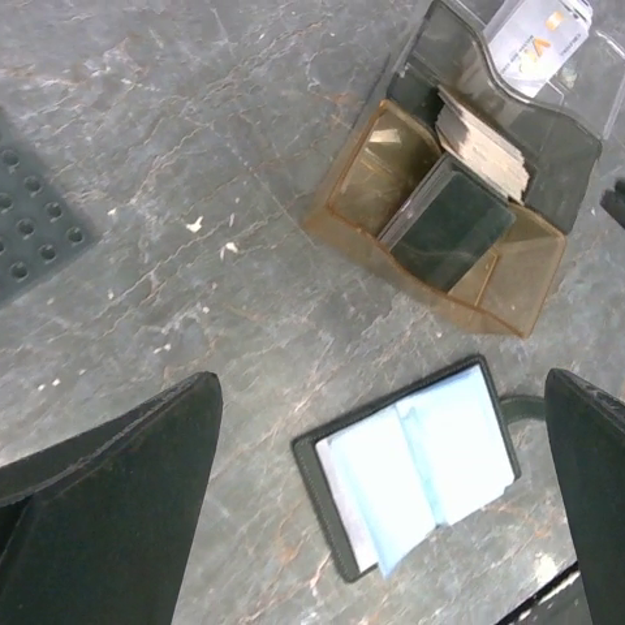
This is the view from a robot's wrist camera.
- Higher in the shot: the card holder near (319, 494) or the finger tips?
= the finger tips
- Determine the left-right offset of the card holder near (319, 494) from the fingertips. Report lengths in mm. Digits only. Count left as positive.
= +42
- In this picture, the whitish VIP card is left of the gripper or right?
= right
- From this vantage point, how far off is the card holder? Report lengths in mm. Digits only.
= 367
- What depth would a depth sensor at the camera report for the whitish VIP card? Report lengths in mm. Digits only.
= 403
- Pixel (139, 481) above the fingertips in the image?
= no
